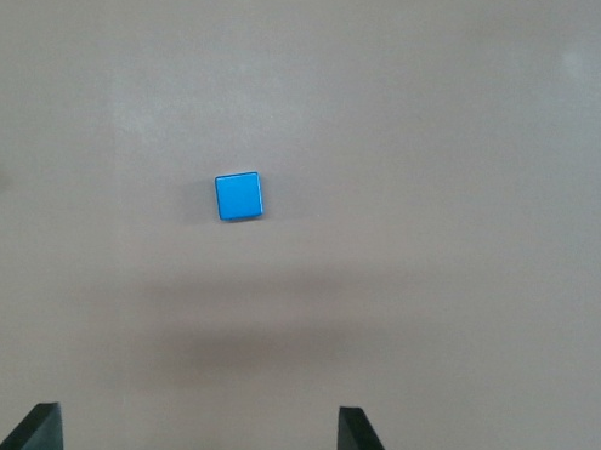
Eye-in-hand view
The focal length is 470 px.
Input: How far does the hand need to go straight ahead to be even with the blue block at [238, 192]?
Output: 0.380 meters
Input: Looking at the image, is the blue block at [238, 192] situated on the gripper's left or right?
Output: right
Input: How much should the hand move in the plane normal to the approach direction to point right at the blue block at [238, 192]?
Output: right 0.018 meters, up 0.077 meters
